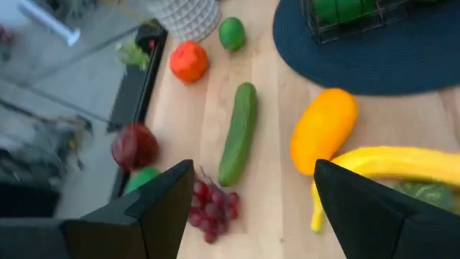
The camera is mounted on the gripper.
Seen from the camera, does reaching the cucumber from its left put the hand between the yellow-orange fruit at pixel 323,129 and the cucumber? no
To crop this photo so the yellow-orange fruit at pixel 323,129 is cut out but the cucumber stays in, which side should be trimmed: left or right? right
